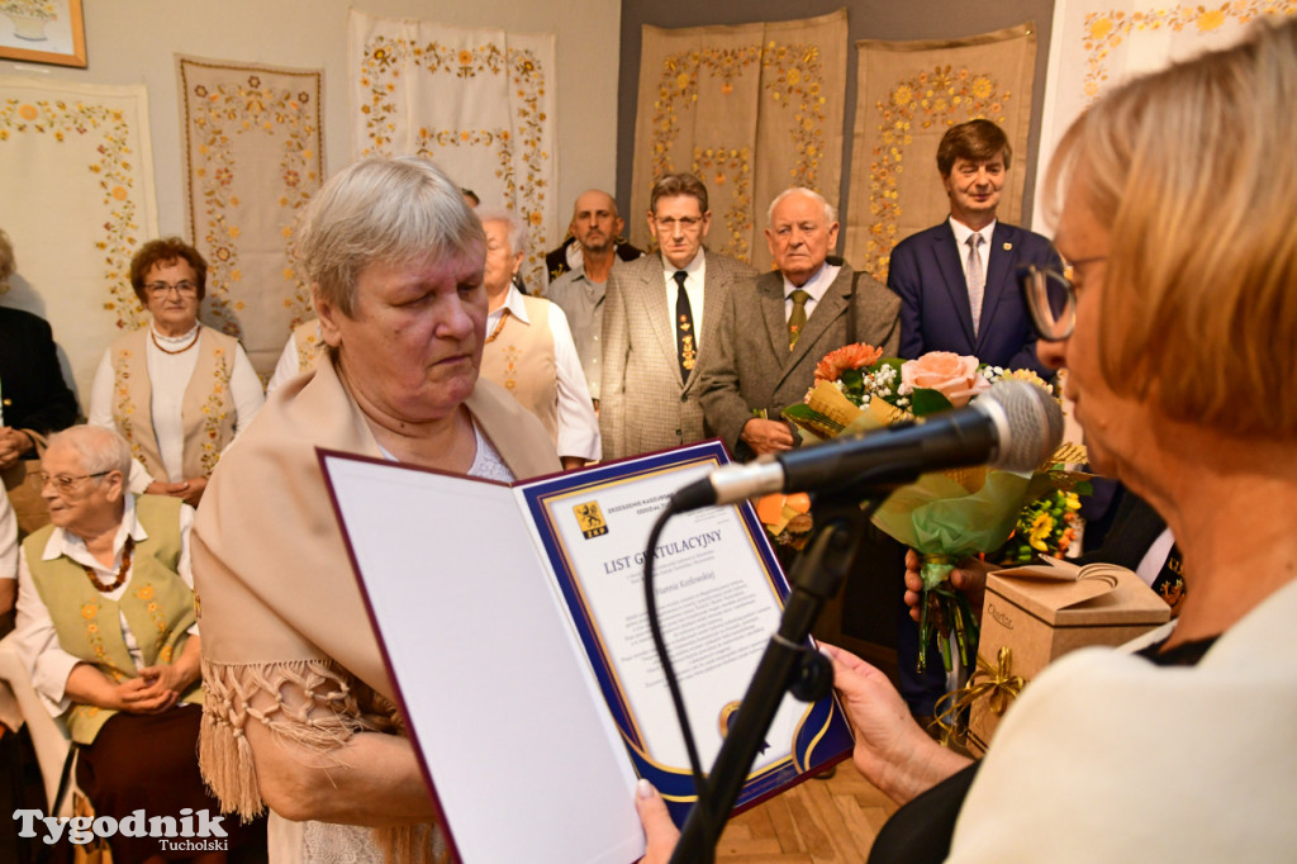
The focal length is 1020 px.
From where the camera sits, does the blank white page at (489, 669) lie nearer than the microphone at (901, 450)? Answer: No.
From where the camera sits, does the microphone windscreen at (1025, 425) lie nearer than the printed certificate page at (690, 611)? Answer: Yes.
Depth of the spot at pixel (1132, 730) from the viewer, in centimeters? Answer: 46.4 centimeters.
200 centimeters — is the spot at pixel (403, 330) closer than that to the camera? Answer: Yes.
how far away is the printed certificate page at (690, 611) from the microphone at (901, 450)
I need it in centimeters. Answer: 29.7 centimeters.
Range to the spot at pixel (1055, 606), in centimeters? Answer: 91.9 centimeters.
